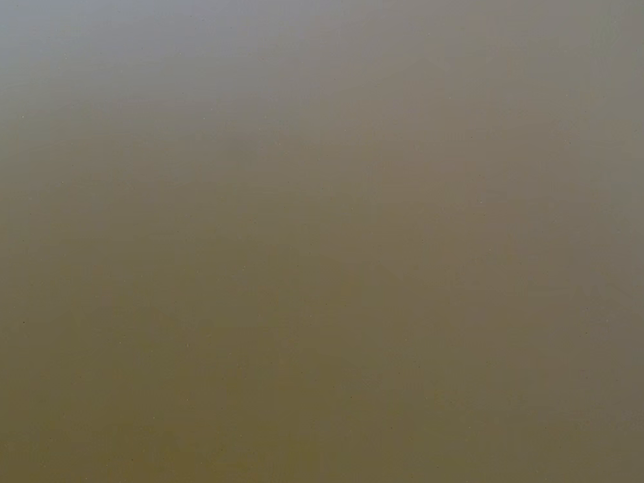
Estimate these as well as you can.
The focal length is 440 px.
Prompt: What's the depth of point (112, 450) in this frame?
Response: About 5.7 centimeters

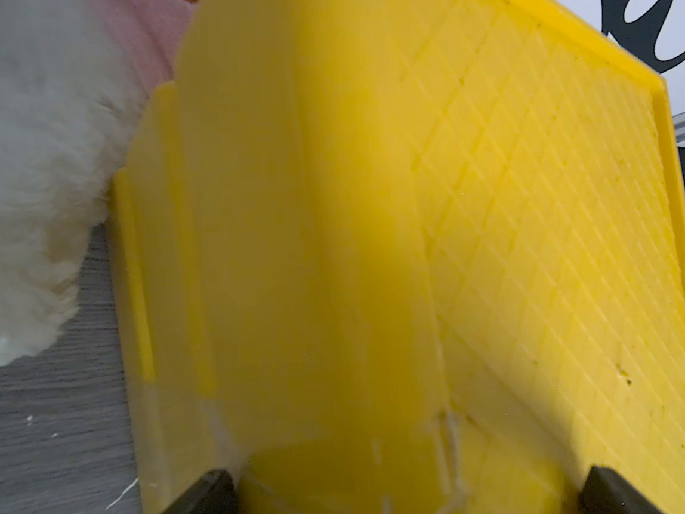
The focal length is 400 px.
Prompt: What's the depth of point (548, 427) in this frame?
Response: About 8.3 centimeters

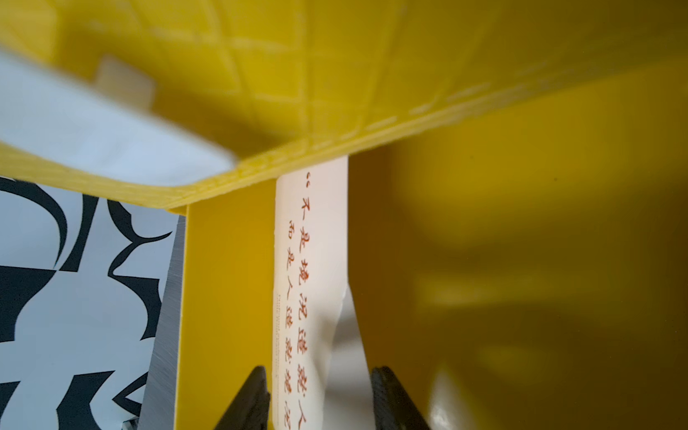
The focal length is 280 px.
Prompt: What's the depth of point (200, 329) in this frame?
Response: About 14.9 centimeters

